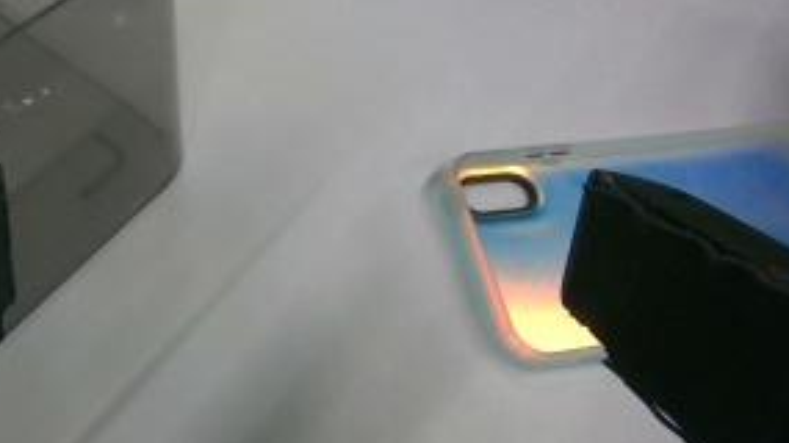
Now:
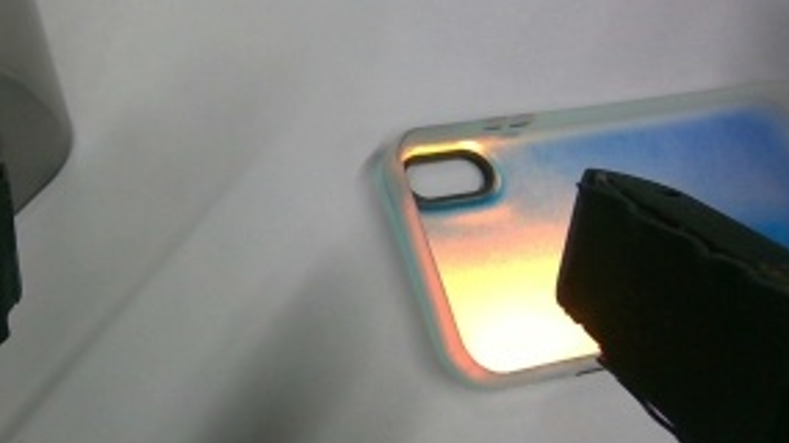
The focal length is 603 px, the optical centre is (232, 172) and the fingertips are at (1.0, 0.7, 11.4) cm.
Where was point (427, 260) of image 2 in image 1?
[482, 261]
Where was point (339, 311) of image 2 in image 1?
[405, 301]
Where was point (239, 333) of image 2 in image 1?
[320, 317]
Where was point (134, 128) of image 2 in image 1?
[231, 149]
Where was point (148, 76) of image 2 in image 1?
[242, 106]
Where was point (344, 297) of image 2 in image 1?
[410, 290]
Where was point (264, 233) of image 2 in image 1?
[341, 237]
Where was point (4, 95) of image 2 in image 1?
[126, 118]
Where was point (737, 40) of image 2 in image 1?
[754, 87]
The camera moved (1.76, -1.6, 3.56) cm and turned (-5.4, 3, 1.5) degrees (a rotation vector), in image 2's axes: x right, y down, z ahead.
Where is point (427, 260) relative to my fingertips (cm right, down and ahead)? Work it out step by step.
Match in image 1: (482, 261)
Lens distortion: small
Corrected for the turn = (482, 261) rotated by (5.4, -3, -1.5) degrees = (445, 196)
Parallax in y = 196 - 260 = -64 px
Pixels from centre = 196 - 172 = 24 px
Depth = (focal length · move down - pixels from centre · move ahead) / parallax = (603 · (-1.6) - 24 · 3.56) / (-64) = (-964.8 - 85.44) / (-64) = -1050.24 / (-64) = 16.4 cm
Right of the camera = (x - centre x) · depth / focal length = (427 - 232) · 16.4 / 603 = 5.3 cm
Down from the camera = (y - centre y) · depth / focal length = (260 - 172) · 16.4 / 603 = 2.4 cm
From the fingertips = (right, down, depth) - fingertips = (5.3, 2.4, 16.4) - (1.0, 0.7, 11.4) = (4.3, 1.7, 5.0) cm
Would the fingertips close on that exact spot? no
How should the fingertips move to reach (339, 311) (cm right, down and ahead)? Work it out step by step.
Match in image 1: (405, 301)
Lens distortion: small
Corrected for the turn = (405, 301) rotated by (5.4, -3, -1.5) degrees = (371, 237)
Parallax in y = 237 - 311 = -74 px
Pixels from centre = 237 - 172 = 65 px
Depth = (focal length · move down - pixels from centre · move ahead) / parallax = (603 · (-1.6) - 65 · 3.56) / (-74) = (-964.8 - 231.4) / (-74) = -1196.2 / (-74) = 16.2 cm
Right of the camera = (x - centre x) · depth / focal length = (339 - 232) · 16.2 / 603 = 2.9 cm
Down from the camera = (y - centre y) · depth / focal length = (311 - 172) · 16.2 / 603 = 3.7 cm
From the fingertips = (right, down, depth) - fingertips = (2.9, 3.7, 16.2) - (1.0, 0.7, 11.4) = (1.9, 3.0, 4.8) cm
Would the fingertips close on that exact spot? no
